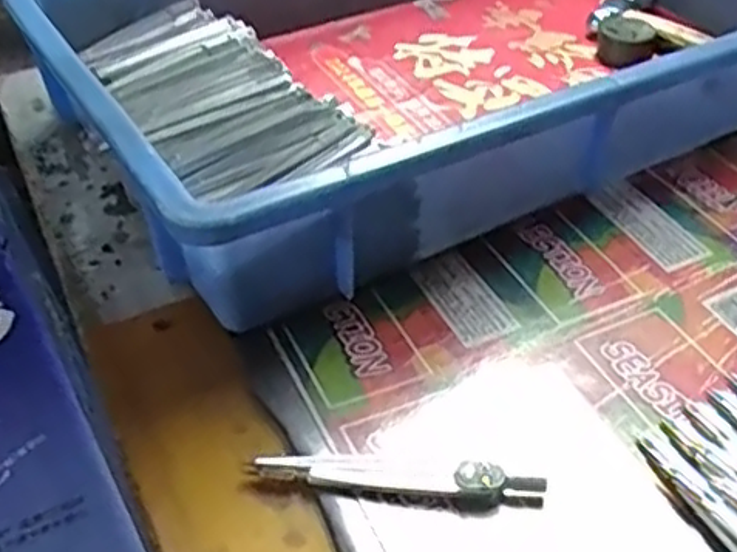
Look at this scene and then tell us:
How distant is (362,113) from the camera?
1.762ft

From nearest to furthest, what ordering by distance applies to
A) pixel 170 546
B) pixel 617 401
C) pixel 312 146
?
pixel 170 546, pixel 617 401, pixel 312 146

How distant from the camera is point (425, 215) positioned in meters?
0.410

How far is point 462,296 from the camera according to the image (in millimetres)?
416

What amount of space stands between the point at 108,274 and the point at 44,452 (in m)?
0.178

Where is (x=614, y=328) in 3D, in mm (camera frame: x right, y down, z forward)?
(112, 24, 400)

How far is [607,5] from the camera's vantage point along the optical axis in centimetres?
61.4

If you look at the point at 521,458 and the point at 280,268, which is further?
the point at 280,268

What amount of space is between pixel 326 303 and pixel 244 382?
0.051m

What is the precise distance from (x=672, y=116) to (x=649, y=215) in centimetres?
5.5

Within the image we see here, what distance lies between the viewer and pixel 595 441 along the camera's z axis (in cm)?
35.3

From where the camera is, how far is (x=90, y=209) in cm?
48.2

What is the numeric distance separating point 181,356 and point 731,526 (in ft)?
0.766

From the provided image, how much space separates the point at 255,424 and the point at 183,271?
7.6 cm

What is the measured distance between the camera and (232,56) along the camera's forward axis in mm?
499

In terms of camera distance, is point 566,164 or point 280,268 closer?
point 280,268

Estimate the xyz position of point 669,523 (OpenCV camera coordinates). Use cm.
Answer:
(11.3, 9.3, 32.8)

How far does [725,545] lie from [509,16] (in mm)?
426

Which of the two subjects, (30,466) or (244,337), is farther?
(30,466)

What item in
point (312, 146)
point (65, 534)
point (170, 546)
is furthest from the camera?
point (65, 534)

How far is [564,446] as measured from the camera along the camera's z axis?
13.82 inches

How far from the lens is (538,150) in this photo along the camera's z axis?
1.365 ft

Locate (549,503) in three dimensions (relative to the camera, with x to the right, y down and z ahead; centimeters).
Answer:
(6.9, 8.6, 33.6)
